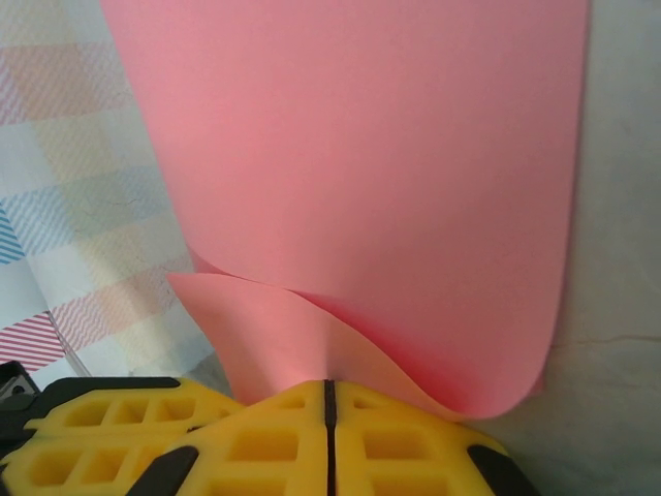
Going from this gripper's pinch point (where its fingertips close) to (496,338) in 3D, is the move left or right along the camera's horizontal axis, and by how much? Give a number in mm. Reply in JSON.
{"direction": "right", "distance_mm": 22}

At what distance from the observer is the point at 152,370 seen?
229 millimetres

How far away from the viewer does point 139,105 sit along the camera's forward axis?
113 millimetres

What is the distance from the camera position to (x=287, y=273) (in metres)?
0.089

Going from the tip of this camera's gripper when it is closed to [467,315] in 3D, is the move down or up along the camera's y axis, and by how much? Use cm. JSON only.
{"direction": "up", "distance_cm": 2.5}

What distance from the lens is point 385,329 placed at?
2.86 inches

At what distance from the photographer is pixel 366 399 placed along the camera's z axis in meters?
0.080

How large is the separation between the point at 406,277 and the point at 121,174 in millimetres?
121

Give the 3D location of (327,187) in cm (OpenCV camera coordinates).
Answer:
(0.0, -1.1, 7.0)

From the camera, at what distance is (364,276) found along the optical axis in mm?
72

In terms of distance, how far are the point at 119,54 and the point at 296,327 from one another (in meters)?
0.089

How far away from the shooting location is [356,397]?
0.081 metres

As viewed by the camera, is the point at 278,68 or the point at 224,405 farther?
the point at 224,405

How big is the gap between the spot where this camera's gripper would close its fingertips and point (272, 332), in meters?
0.023

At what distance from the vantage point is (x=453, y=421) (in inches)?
2.74

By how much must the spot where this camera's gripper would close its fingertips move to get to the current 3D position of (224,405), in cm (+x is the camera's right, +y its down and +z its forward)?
(-3.2, 1.1, 2.7)

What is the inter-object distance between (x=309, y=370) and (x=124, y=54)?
97 mm

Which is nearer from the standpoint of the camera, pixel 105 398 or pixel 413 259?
pixel 413 259

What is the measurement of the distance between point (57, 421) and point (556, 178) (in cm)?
13.1

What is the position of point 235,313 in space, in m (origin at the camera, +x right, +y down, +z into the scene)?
(-0.025, 0.018, 0.114)

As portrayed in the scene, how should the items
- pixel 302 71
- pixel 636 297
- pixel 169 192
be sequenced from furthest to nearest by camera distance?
pixel 169 192, pixel 302 71, pixel 636 297

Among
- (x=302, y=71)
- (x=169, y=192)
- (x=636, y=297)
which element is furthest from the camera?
(x=169, y=192)

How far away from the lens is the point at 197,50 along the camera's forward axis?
0.274 ft

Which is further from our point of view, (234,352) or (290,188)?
(234,352)

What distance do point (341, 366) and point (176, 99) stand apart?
0.073 m

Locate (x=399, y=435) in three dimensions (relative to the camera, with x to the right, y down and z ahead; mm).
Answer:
(13, 32, 70)

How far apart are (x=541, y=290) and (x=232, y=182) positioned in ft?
0.218
